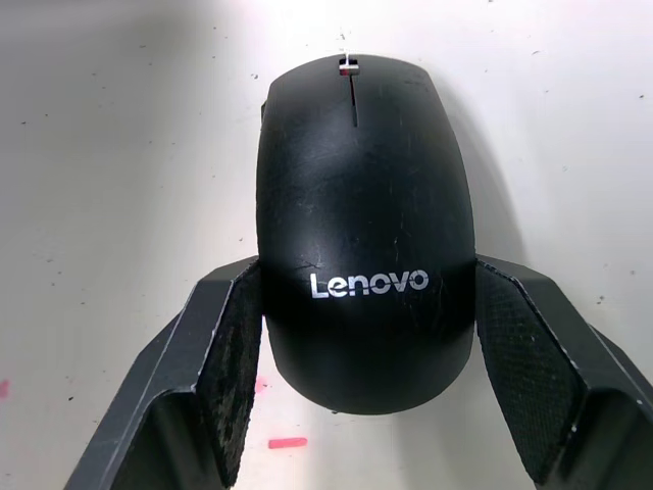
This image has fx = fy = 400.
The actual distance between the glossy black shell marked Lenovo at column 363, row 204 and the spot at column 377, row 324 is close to 1.0 inches.
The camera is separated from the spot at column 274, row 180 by 4.0 inches.
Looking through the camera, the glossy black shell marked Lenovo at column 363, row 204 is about 3.5 inches away.
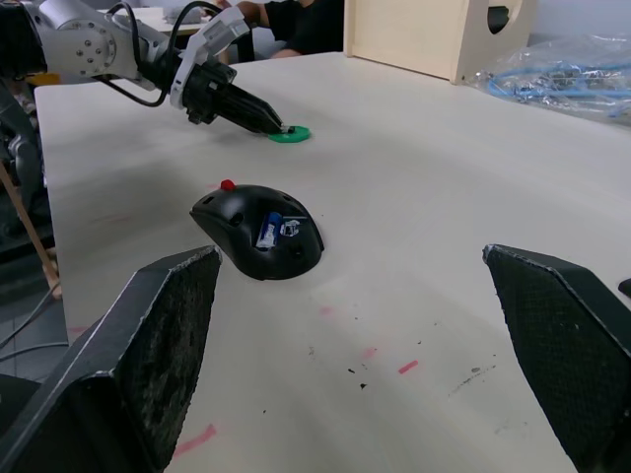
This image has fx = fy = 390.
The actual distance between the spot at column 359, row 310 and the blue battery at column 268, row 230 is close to 3.0 inches.
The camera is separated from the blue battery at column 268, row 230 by 9.6 inches.
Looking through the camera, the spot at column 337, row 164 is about 14.6 inches away.
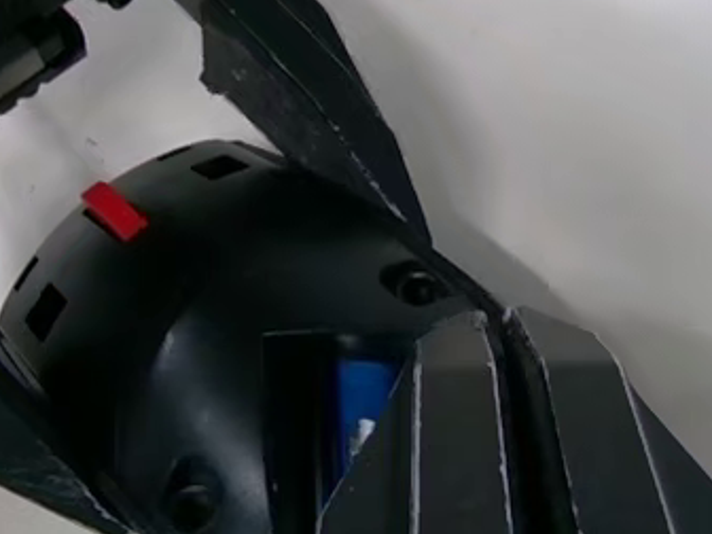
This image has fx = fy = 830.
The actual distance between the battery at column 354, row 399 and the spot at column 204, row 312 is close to 1.0 inches.
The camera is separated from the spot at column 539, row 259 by 5.5 inches.
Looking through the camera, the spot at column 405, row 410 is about 3.0 inches away.
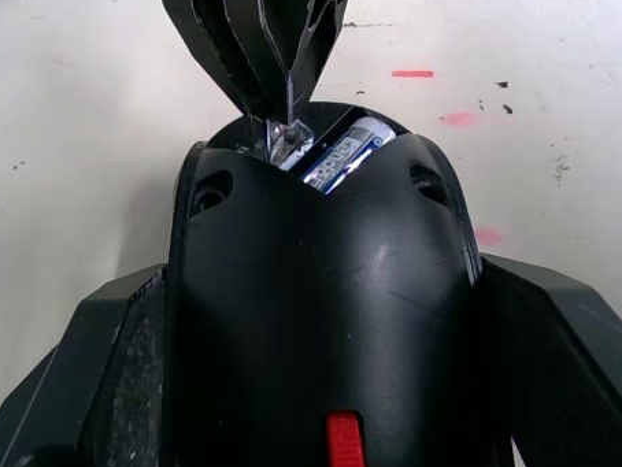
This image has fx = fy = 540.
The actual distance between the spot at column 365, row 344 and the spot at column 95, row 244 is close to 2.8 inches.
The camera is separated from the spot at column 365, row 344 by 3.2 inches.
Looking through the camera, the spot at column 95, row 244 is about 4.8 inches away.
